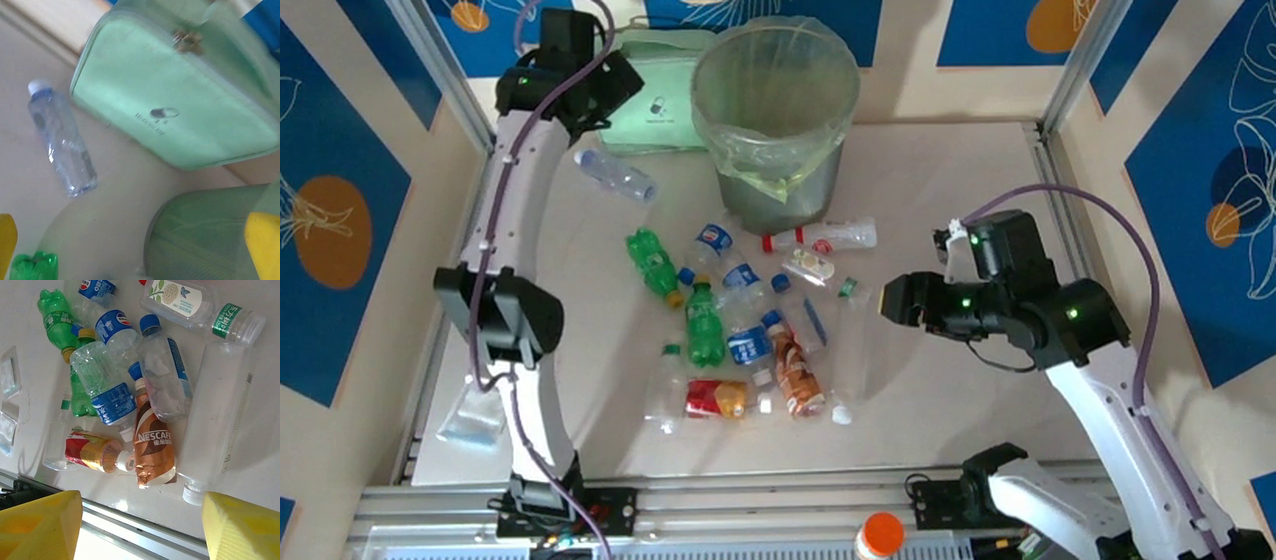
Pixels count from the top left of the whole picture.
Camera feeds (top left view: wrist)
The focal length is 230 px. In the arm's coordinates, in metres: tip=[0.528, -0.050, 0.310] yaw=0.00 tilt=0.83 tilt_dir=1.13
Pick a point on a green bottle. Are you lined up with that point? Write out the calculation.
Green bottle: at (32, 266)
Going straight down, the gripper lands at: (49, 212)
Offset right in the picture: about -0.019 m
Offset up in the picture: about -0.063 m
Picture right, in the arm's axes = (cos(yaw), sin(yaw)) = (cos(0.00), sin(0.00)) = (1.000, 0.000)
Picture up, in the arm's axes = (-sin(yaw), cos(yaw)) = (0.000, 1.000)
Move = offset right * picture right + offset up * picture up = -0.019 * (1.000, 0.000) + (-0.063) * (0.000, 1.000) = (-0.019, -0.063) m
Goal = tip + move = (0.528, -0.050) + (-0.019, -0.063) = (0.509, -0.113) m
Distance to move = sqrt((-0.019)^2 + (-0.063)^2) = 0.066 m
Lined up (within 0.02 m)? 0.066 >= 0.02, so no
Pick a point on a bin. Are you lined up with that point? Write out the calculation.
Bin: at (202, 239)
Going straight down, the gripper lands at: (49, 212)
Offset right in the picture: about 0.154 m
Offset up in the picture: about -0.031 m
Picture right, in the arm's axes = (cos(yaw), sin(yaw)) = (cos(0.00), sin(0.00)) = (1.000, 0.000)
Picture up, in the arm's axes = (-sin(yaw), cos(yaw)) = (0.000, 1.000)
Move = offset right * picture right + offset up * picture up = 0.154 * (1.000, 0.000) + (-0.031) * (0.000, 1.000) = (0.154, -0.031) m
Goal = tip + move = (0.528, -0.050) + (0.154, -0.031) = (0.682, -0.081) m
Distance to move = sqrt(0.154^2 + (-0.031)^2) = 0.157 m
Lined up (within 0.02 m)? 0.157 >= 0.02, so no
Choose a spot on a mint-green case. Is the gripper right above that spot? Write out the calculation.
Mint-green case: at (172, 111)
Going straight down, the gripper lands at: (49, 212)
Offset right in the picture: about 0.120 m
Offset up in the picture: about 0.121 m
Picture right, in the arm's axes = (cos(yaw), sin(yaw)) = (cos(0.00), sin(0.00)) = (1.000, 0.000)
Picture up, in the arm's axes = (-sin(yaw), cos(yaw)) = (0.000, 1.000)
Move = offset right * picture right + offset up * picture up = 0.120 * (1.000, 0.000) + 0.121 * (0.000, 1.000) = (0.120, 0.121) m
Goal = tip + move = (0.528, -0.050) + (0.120, 0.121) = (0.648, 0.071) m
Distance to move = sqrt(0.120^2 + 0.121^2) = 0.170 m
Lined up (within 0.02 m)? 0.170 >= 0.02, so no
